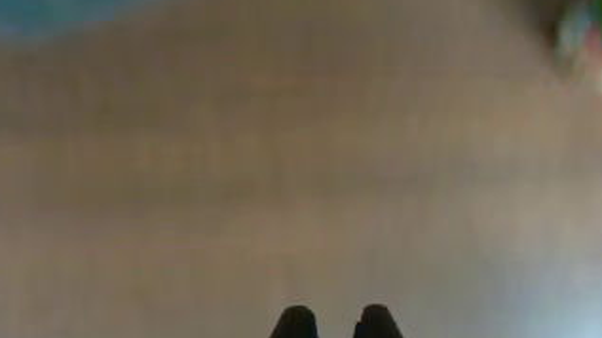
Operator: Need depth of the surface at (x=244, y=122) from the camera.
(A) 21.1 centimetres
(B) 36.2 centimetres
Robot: (B) 36.2 centimetres
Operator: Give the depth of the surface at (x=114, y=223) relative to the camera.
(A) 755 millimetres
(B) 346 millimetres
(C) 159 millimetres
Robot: (B) 346 millimetres
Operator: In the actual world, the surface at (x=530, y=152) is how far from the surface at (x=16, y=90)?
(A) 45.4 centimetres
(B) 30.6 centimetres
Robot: (B) 30.6 centimetres
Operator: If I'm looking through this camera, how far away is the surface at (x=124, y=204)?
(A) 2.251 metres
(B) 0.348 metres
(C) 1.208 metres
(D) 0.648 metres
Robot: (B) 0.348 metres
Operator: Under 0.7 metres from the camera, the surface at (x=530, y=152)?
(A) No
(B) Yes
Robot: (B) Yes
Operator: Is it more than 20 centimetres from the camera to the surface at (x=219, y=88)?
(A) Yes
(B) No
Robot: (A) Yes
